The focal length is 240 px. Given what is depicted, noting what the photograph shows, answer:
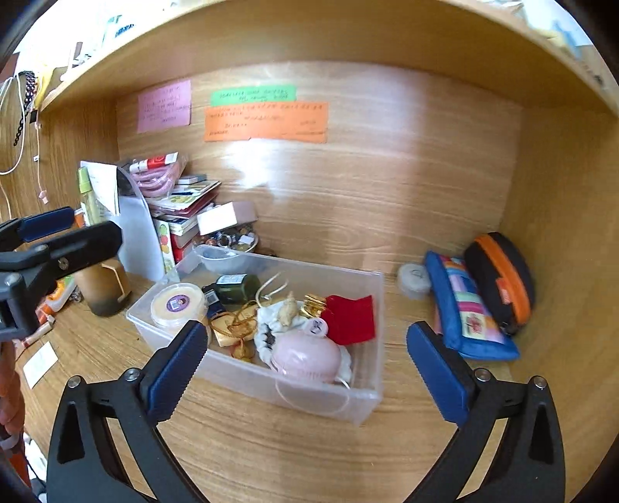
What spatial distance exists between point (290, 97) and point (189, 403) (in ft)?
1.354

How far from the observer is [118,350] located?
0.748 ft

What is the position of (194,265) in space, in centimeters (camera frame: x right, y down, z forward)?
(-16.0, 1.2, 31.9)

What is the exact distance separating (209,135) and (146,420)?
0.412m

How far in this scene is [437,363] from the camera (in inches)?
2.94

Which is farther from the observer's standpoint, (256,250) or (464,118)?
(256,250)

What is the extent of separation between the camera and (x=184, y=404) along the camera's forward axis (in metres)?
0.192

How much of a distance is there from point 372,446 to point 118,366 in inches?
11.99

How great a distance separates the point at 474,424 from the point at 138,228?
17.01 inches

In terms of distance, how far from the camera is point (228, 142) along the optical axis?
0.350 m

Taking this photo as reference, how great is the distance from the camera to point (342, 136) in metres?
0.315

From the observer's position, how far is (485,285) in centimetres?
24.6

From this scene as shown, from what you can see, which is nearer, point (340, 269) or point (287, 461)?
point (287, 461)

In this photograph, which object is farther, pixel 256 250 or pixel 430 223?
pixel 256 250

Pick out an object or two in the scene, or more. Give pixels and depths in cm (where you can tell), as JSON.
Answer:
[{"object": "dark green bottle", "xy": [236, 288], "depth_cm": 28.7}, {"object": "pink oval case", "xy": [308, 358], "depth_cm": 17.8}, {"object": "white round box", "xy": [414, 281], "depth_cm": 35.2}, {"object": "red cloth", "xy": [350, 317], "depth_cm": 23.7}, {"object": "clear plastic bin", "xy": [294, 391]}, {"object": "black-orange pouch", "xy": [501, 279], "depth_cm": 22.1}]

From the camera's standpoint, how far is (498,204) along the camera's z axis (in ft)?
0.970

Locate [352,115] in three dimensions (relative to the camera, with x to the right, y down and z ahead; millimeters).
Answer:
(66, -203, 294)

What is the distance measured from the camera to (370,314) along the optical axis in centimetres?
23.4
